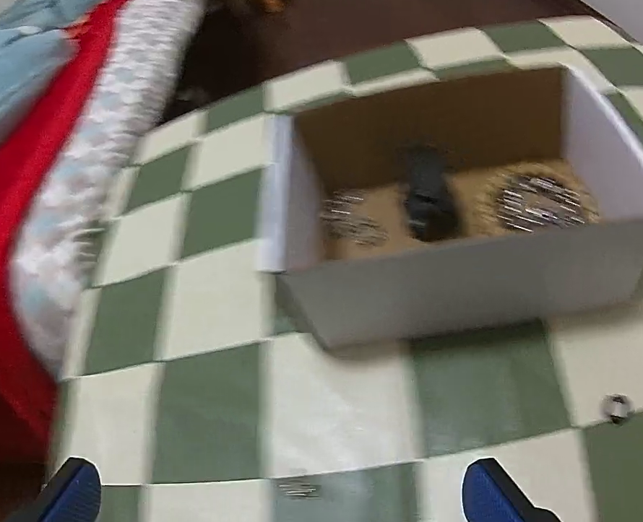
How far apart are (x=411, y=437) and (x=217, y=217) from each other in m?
0.220

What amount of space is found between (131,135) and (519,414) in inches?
22.12

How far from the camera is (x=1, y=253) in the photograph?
35.8 centimetres

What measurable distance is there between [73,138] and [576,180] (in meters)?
0.566

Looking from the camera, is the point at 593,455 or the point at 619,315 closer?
the point at 593,455

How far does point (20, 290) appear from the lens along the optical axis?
0.356 m

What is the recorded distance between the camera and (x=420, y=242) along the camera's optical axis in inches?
10.29

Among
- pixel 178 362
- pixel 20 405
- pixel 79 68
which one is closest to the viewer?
pixel 178 362

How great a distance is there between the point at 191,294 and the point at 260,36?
1792 mm

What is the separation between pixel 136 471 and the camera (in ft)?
0.730

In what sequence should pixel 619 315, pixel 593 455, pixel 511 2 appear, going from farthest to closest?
pixel 511 2 > pixel 619 315 > pixel 593 455

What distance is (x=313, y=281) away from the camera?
0.187m

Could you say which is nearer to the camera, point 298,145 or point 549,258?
point 549,258

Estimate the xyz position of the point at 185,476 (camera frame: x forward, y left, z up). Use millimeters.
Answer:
(213, 74, -117)

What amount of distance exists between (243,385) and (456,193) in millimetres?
176

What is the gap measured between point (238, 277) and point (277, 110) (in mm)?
196

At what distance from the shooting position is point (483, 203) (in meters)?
0.259

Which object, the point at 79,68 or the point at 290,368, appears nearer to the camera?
the point at 290,368

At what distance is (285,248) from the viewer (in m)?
0.201

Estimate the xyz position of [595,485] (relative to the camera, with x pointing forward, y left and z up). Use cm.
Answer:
(15.2, -12.6, -9.3)

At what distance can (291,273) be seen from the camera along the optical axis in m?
0.184

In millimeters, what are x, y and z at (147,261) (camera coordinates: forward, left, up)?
(331, 136, 2)

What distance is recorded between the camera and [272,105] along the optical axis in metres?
0.415
